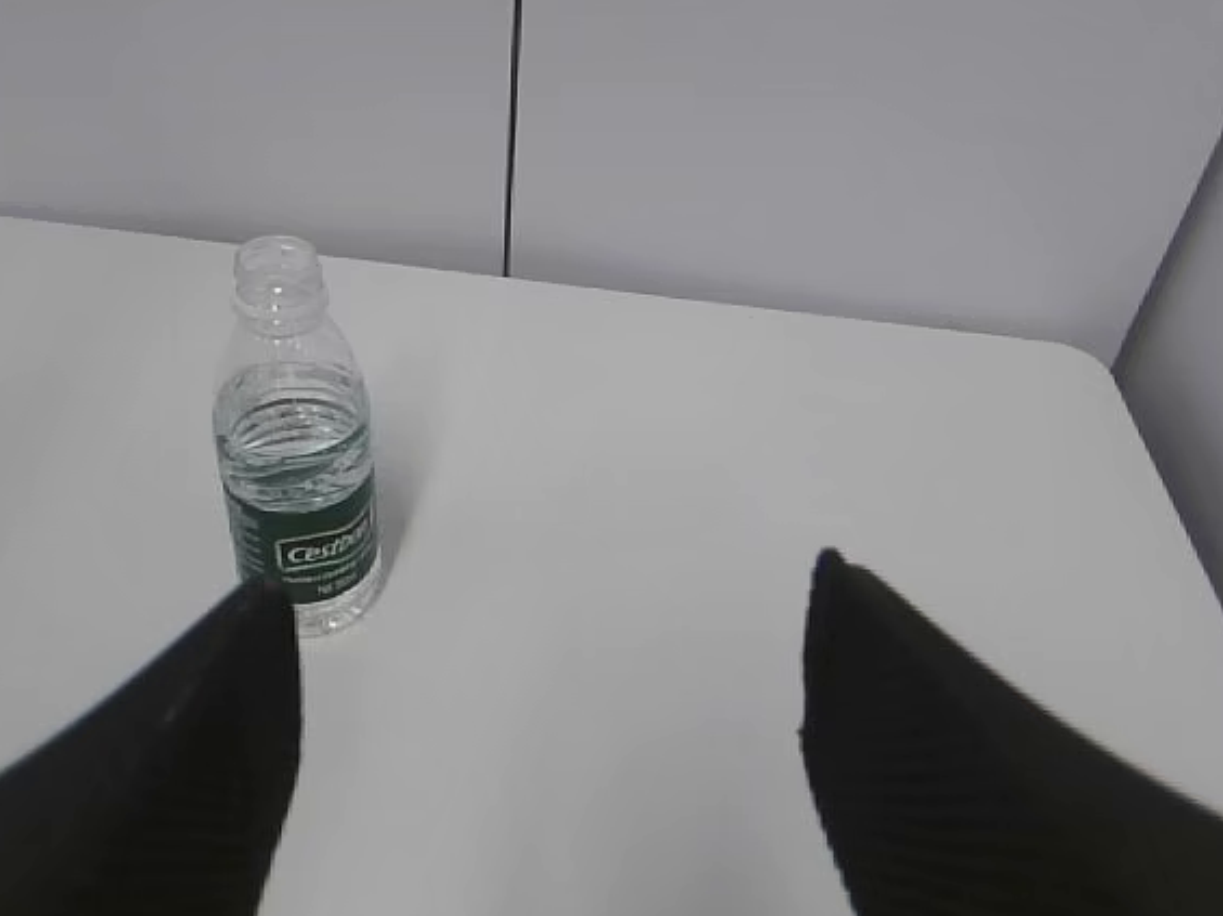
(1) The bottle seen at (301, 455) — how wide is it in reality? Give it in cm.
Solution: 5.9
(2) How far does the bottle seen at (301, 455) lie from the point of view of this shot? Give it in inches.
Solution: 15.8
